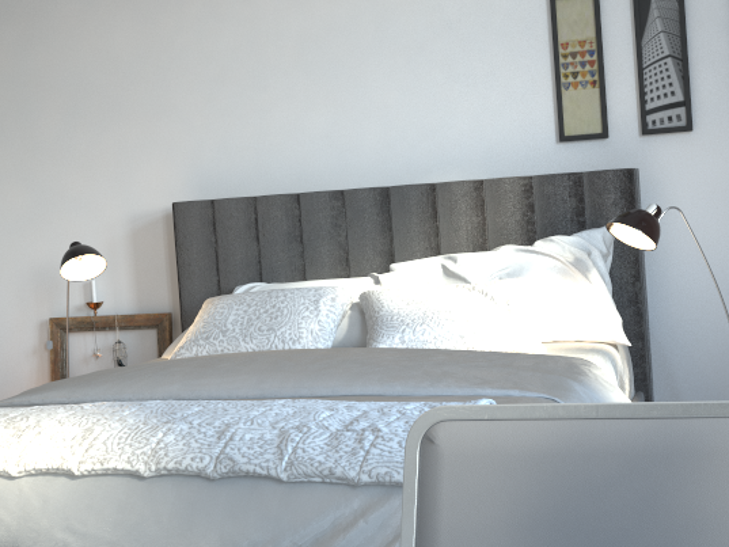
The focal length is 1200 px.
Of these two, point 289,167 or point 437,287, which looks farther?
point 289,167

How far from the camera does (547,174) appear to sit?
13.0 feet

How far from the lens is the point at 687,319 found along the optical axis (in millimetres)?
4010

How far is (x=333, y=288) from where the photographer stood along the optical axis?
3.72m

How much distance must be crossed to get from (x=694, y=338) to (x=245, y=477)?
2.25 meters

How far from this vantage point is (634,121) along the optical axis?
401 cm

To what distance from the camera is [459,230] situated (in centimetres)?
407

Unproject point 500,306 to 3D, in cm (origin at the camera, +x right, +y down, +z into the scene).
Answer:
(40, 9, 353)

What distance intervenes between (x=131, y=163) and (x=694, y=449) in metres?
3.79

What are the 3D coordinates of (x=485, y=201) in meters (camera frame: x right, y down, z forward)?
(0.41, -0.24, 4.04)

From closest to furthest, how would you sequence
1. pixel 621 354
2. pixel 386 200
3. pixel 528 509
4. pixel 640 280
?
pixel 528 509 → pixel 621 354 → pixel 640 280 → pixel 386 200

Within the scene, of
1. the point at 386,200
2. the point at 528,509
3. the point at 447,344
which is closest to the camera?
the point at 528,509

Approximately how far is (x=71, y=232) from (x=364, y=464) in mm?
2945

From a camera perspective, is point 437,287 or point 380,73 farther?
point 380,73

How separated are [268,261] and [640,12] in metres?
1.55

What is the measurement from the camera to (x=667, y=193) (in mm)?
3998

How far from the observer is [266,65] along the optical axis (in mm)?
4427

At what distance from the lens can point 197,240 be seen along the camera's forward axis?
14.4 ft

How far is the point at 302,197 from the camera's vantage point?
425 cm

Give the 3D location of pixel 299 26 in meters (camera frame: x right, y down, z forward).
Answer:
(-0.24, -0.90, 4.37)

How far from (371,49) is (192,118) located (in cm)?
75

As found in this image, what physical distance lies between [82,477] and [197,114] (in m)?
2.45
